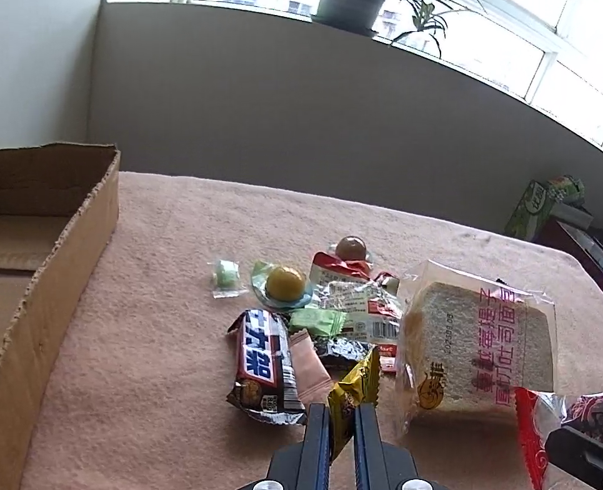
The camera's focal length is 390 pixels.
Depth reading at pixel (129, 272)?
About 25.2 cm.
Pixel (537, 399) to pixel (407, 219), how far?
About 30.9 cm.
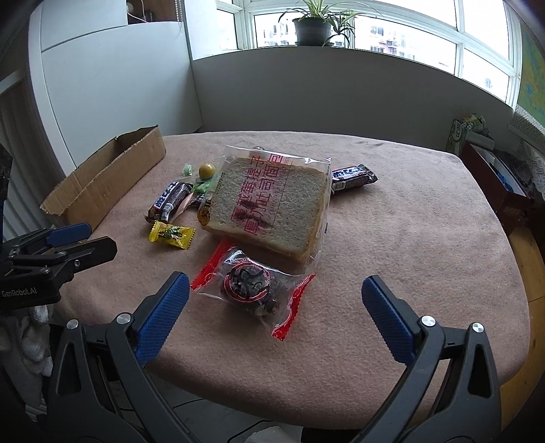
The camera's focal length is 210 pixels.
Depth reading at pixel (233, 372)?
About 11.4 cm.
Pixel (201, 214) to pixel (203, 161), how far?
About 17.7 cm.
